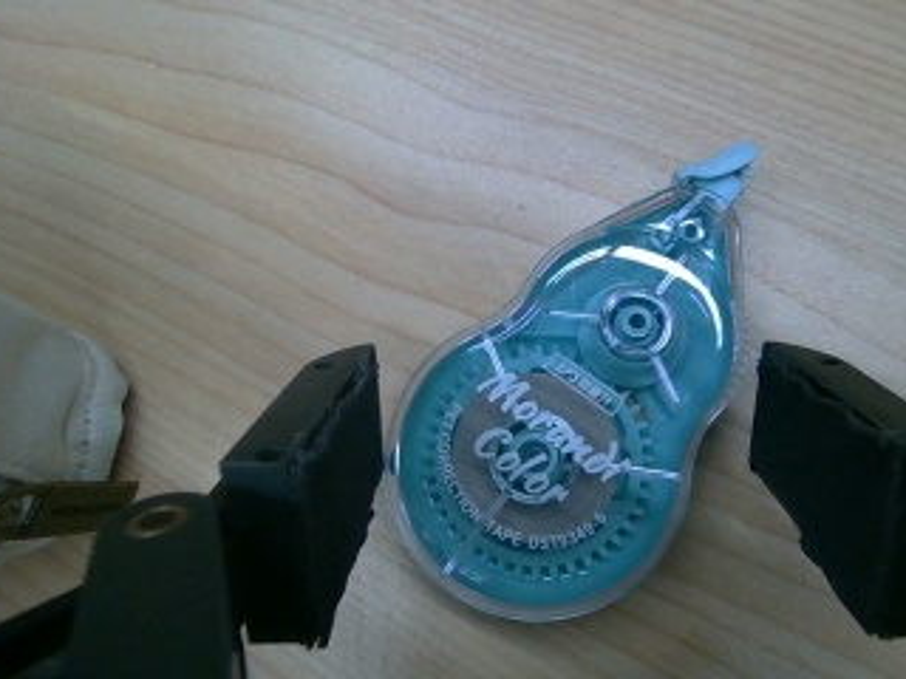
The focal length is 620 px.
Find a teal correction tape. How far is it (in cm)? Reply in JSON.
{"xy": [573, 459], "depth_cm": 10.1}
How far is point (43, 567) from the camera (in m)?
0.117
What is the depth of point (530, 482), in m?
0.099
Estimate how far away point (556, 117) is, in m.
0.130
